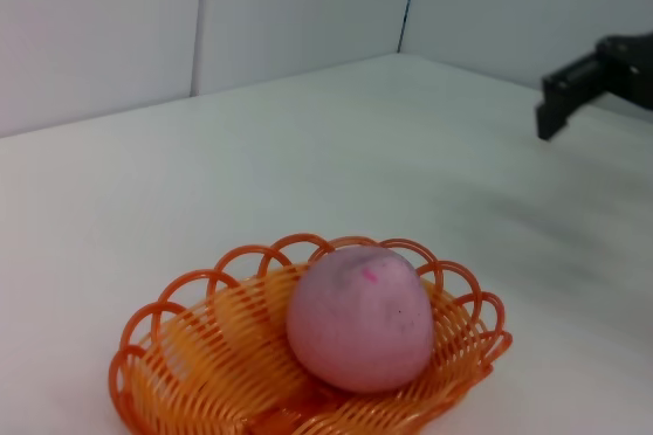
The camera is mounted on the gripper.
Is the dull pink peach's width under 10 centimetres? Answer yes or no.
yes
